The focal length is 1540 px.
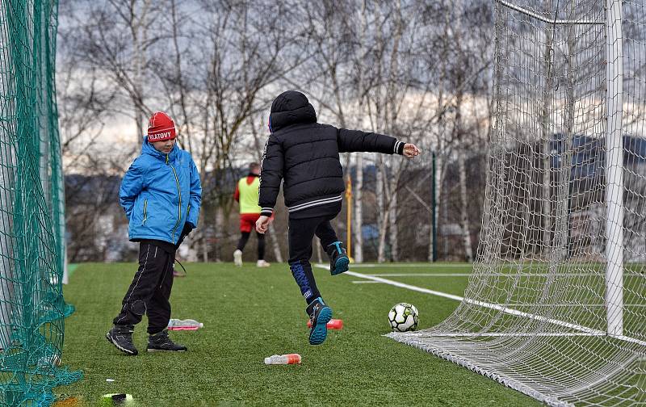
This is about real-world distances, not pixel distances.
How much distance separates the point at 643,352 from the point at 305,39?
34616mm

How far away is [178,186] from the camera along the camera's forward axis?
10606 mm

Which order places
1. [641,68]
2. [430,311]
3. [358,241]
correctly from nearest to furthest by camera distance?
[641,68]
[430,311]
[358,241]

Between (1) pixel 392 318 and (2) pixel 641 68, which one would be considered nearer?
(2) pixel 641 68

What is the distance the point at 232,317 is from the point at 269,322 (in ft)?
2.49

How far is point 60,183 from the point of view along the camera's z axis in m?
19.5

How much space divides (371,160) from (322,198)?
3286 cm

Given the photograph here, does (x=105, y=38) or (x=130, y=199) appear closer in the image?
(x=130, y=199)

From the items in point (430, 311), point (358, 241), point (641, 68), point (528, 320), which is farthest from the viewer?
point (358, 241)

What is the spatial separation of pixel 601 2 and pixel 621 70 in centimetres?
66

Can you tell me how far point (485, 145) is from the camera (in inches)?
1834

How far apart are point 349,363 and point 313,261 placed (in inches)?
1736

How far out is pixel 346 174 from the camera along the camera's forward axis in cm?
4479

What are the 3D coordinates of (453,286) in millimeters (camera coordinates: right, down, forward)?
(1709, 1085, 20171)

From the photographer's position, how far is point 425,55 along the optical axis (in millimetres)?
43507

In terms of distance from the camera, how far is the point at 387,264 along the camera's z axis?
3053 cm

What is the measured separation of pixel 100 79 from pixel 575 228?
34329 millimetres

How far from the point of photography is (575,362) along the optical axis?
9.17 meters

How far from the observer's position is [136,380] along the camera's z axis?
335 inches

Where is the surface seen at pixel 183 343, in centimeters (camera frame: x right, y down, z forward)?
(-102, 102, 1122)

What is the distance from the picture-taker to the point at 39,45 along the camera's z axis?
12537 mm

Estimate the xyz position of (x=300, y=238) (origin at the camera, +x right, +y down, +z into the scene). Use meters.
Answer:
(-0.15, 0.23, 10.15)

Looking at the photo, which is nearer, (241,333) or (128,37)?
(241,333)
